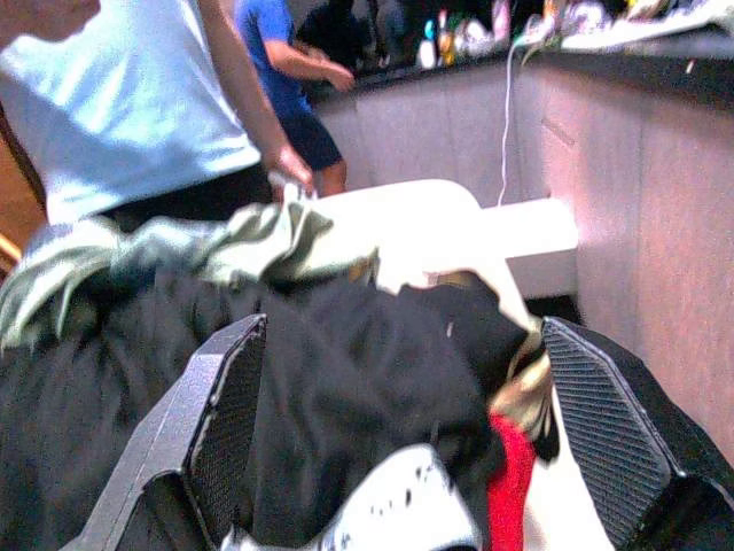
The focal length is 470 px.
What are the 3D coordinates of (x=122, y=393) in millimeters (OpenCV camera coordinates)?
(-108, 54, 201)

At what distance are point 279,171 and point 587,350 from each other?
0.84 m

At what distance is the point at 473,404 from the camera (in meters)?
0.21

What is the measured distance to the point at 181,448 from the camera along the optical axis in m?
0.07

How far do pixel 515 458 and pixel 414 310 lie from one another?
3.88 inches

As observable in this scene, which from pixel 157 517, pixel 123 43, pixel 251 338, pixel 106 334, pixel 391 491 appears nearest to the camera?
pixel 157 517

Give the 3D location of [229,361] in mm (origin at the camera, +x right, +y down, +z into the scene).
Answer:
(-26, 17, 88)

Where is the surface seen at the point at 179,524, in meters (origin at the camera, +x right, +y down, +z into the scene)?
(-0.029, 0.038, 0.069)

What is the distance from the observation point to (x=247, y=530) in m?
0.17

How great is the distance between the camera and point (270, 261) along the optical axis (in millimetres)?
300

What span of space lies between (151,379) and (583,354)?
185 millimetres

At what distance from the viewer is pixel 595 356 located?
0.291 ft

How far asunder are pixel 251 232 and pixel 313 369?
5.91 inches

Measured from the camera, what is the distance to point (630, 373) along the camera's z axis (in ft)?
0.27

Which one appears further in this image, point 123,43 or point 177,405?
point 123,43

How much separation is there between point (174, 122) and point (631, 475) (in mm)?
753

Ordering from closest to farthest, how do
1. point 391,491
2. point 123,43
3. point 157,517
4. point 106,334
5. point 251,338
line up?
point 157,517, point 251,338, point 391,491, point 106,334, point 123,43

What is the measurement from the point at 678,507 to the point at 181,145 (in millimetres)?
755

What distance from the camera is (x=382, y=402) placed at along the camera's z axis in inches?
7.90

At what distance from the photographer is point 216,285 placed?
0.28 m

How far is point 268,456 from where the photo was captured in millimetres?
177

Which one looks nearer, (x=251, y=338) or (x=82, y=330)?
(x=251, y=338)
